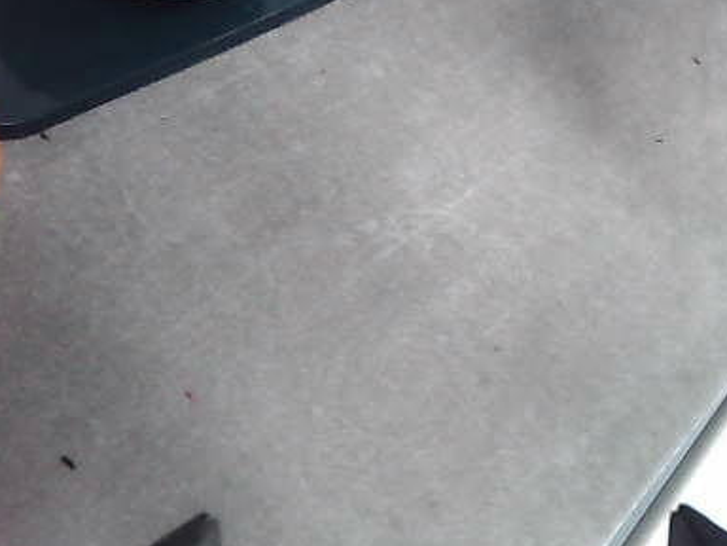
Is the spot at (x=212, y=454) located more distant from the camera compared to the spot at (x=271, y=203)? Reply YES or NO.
NO.
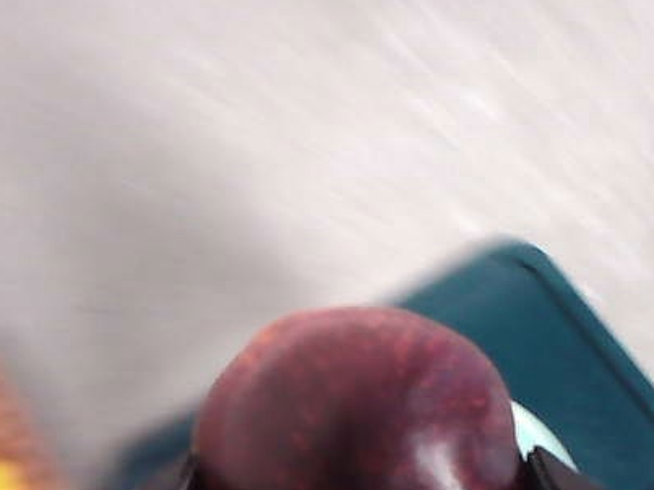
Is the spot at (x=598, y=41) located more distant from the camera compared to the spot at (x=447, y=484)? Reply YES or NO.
YES.
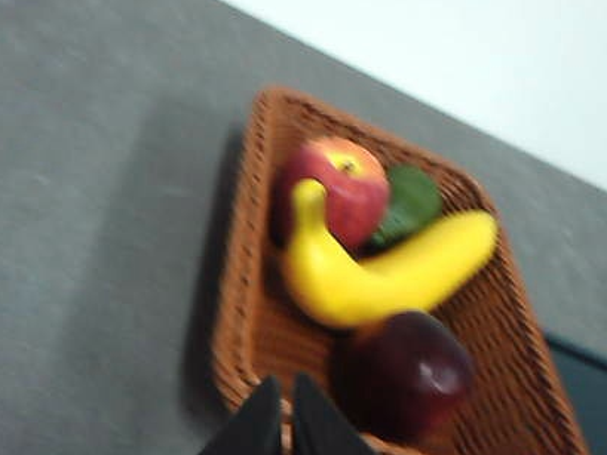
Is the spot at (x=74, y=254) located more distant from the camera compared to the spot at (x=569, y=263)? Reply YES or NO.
NO.
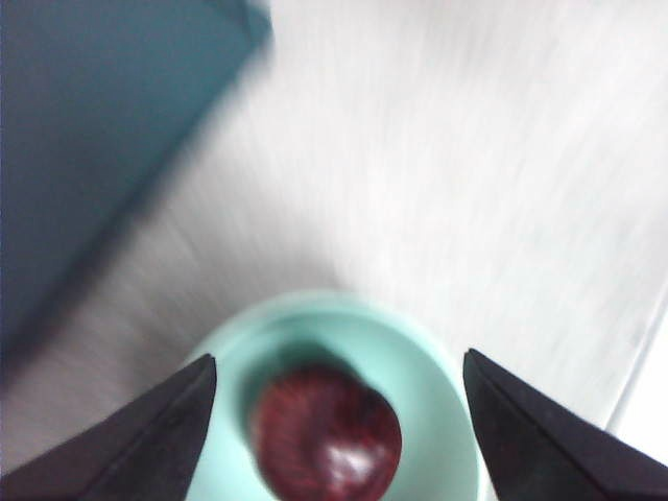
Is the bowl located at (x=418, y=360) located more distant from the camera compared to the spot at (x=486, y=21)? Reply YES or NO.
NO.
